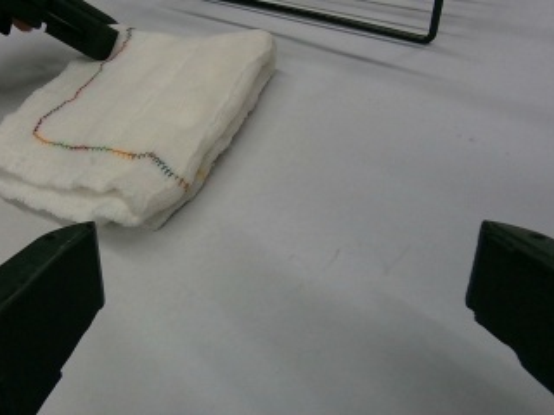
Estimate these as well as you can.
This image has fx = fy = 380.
farther target (the point at 82,358, the point at 63,104) ... point at 63,104
farther target (the point at 101,223, the point at 234,301) ... point at 101,223
the point at 534,23 depth from viewpoint (m) ... 0.21
the point at 360,33 observed depth (m) ... 0.23
straight-line distance the point at 63,104 to the point at 360,33 (m) ... 0.18
the point at 534,23 → the point at 82,358 length (m) ... 0.27
the point at 307,78 distance to camera (m) ... 0.21
distance the point at 101,223 to the point at 234,301 (m) ... 0.08
